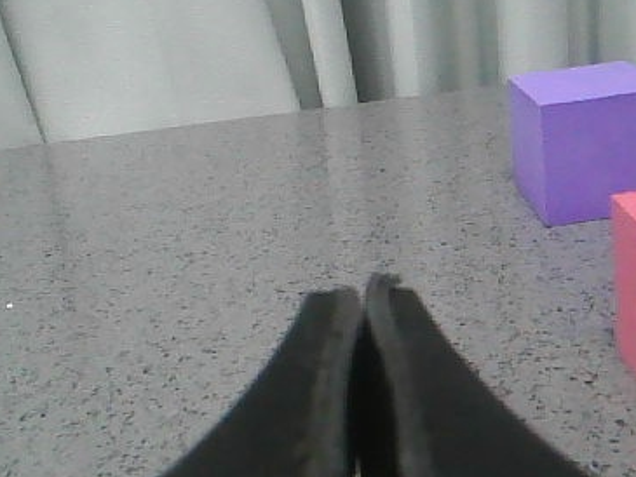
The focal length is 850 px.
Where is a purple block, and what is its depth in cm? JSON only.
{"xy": [595, 124], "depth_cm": 38.4}
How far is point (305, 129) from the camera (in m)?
0.604
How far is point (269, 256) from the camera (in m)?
0.406
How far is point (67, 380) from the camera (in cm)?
32.3
